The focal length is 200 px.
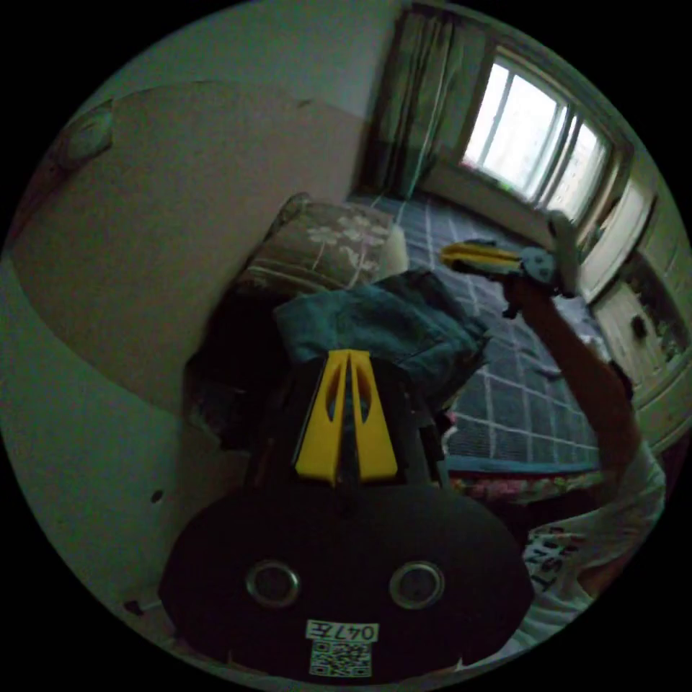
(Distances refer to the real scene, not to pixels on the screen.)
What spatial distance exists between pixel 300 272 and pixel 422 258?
26.71 inches

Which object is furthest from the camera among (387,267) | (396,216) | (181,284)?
(396,216)

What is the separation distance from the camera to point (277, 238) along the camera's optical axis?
523 mm

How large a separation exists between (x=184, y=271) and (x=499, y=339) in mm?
1034

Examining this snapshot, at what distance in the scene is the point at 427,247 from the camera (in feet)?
3.186

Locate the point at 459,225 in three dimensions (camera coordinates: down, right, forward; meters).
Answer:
(-0.985, 0.857, 1.280)

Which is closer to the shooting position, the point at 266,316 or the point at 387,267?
the point at 266,316

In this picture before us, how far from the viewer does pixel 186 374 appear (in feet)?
1.362

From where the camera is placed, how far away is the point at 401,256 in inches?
26.09

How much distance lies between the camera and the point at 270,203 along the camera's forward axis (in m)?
0.513

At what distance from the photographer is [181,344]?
1.243 feet

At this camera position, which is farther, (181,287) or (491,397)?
(491,397)

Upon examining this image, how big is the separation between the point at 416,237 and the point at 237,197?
0.950 meters

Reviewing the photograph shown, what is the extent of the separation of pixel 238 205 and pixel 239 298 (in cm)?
24.6

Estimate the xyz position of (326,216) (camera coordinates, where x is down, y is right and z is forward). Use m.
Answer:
(-0.459, -0.082, 0.601)

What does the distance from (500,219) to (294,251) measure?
2.188 meters

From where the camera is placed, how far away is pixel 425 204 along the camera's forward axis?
1414mm

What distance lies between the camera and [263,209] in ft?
1.627

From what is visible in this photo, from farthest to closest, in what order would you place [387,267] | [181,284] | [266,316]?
1. [387,267]
2. [266,316]
3. [181,284]

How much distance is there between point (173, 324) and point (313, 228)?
1.558 ft

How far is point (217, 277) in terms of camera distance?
434mm

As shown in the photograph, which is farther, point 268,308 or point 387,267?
point 387,267

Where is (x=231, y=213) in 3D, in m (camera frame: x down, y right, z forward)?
(-0.340, -0.293, 0.379)
